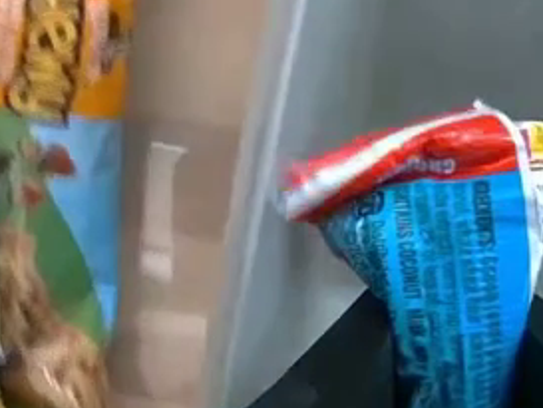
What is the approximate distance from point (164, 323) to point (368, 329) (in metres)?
0.10

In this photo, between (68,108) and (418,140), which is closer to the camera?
(418,140)

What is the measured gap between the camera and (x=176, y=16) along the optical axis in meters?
0.16

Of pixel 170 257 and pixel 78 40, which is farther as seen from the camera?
pixel 170 257

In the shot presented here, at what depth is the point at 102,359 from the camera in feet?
0.51

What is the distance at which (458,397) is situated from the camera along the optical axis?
81mm

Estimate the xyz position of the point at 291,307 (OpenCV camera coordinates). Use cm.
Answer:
(0.6, 2.5, 15.9)

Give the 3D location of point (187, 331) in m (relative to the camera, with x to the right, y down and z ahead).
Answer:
(-0.020, 0.032, 0.170)

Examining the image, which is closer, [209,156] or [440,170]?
[440,170]

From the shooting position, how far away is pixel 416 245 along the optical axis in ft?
0.27

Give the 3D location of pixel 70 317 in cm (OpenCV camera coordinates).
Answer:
(-4.3, 2.5, 15.0)

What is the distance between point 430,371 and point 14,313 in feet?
0.32

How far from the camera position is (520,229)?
7.8 cm

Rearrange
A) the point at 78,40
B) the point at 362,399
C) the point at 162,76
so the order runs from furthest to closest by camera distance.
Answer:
the point at 162,76, the point at 78,40, the point at 362,399

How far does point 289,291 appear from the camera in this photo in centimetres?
15.9

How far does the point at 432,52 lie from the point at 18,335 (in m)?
0.11

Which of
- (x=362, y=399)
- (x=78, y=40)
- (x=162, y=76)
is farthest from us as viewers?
(x=162, y=76)

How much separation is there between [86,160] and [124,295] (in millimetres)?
42

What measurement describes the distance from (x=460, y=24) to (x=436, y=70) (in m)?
0.01

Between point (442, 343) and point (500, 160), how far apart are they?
0.082ft

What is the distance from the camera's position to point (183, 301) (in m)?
0.17

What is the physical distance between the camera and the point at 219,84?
0.16 m

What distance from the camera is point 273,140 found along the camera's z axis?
0.521ft
